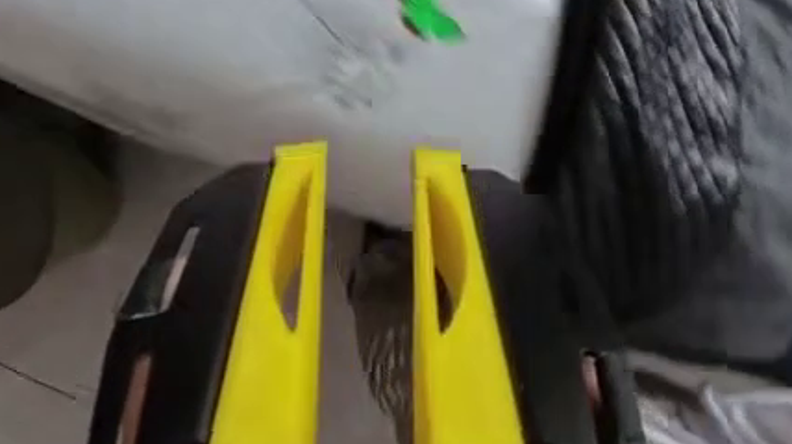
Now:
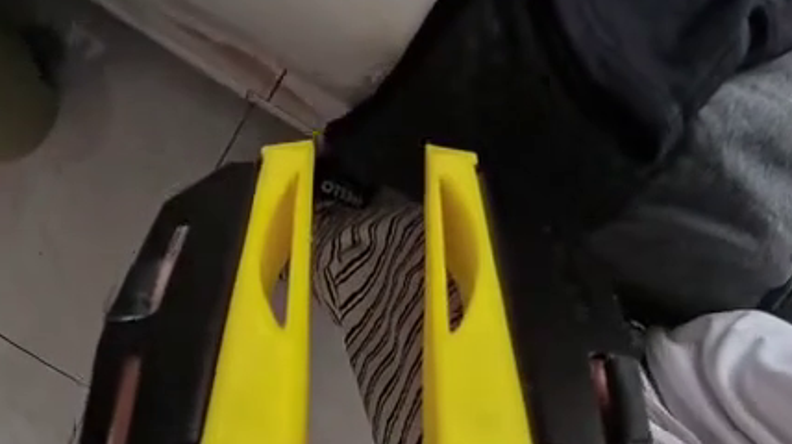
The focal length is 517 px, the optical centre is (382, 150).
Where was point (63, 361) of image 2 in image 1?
hidden
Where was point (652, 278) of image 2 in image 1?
[706, 336]
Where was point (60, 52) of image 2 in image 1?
[113, 145]
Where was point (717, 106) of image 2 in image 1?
[750, 210]
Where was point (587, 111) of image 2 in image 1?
[646, 251]
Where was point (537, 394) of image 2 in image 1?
on the gripper
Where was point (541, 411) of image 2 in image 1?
on the gripper
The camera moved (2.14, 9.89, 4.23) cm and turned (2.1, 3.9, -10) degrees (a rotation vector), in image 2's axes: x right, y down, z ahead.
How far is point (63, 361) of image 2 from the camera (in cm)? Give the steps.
In image 1: hidden, so can't triangulate
Estimated depth ≈ 91.6 cm
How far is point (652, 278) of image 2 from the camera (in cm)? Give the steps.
In image 1: (706, 336)
Lens distortion: too large to triangulate
Estimated depth ≈ 26.3 cm
